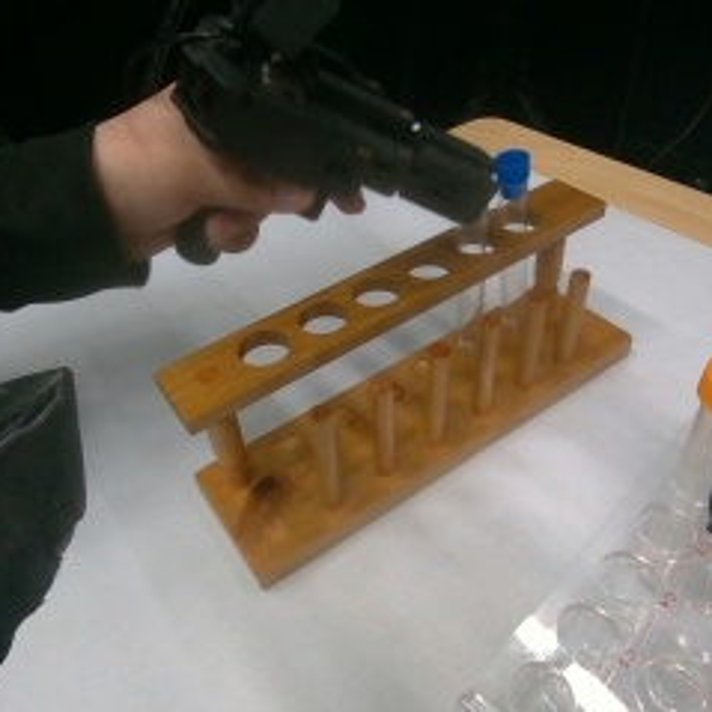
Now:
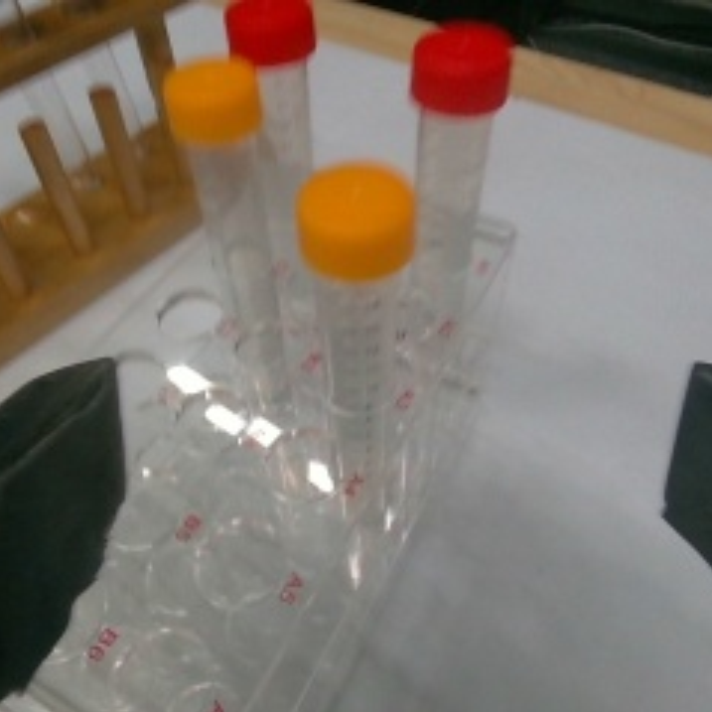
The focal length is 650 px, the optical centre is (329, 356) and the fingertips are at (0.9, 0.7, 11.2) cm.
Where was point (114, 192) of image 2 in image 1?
[511, 360]
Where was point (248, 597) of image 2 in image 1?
out of view
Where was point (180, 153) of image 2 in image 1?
[566, 338]
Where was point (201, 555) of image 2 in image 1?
out of view
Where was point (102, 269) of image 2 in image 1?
[496, 426]
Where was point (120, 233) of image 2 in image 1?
[510, 395]
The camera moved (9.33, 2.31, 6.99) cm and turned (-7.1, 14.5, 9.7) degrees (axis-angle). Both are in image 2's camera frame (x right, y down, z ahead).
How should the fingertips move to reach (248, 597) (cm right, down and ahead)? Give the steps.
Match in image 1: out of view, so can't triangulate
Estimated depth ≈ 11.8 cm
Right of the camera = (x - centre x) × depth / focal length = (248 - 329) × 11.8 / 650 = -1.5 cm
Down from the camera = (y - centre y) × depth / focal length = (597 - 356) × 11.8 / 650 = 4.4 cm
Offset = (right, down, depth) - fingertips = (-1.5, 4.4, 11.8) - (0.9, 0.7, 11.2) = (-2.4, 3.7, 0.6) cm
Would closing now pinch that exact spot? no
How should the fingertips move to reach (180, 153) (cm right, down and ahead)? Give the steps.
Match in image 1: (566, 338)
Lens distortion: small
Corrected for the turn = (566, 338) rotated by (7.1, -14.5, -9.7) degrees = (382, 235)
Shift in x = 382 - 180 = 202 px
Pixels from centre = 382 - 329 = 53 px
Depth = (focal length × move right - pixels from centre × move ahead) / shift = (650 × 9.33 - 53 × 6.99) / 202 = (6064.5 - 370.47) / 202 = 5694.03 / 202 = 28.2 cm
Right of the camera = (x - centre x) × depth / focal length = (180 - 329) × 28.2 / 650 = -6.5 cm
Down from the camera = (y - centre y) × depth / focal length = (153 - 356) × 28.2 / 650 = -8.8 cm
Offset = (right, down, depth) - fingertips = (-6.5, -8.8, 28.2) - (0.9, 0.7, 11.2) = (-7.4, -9.5, 17.0) cm
Would closing now pinch that exact spot? no
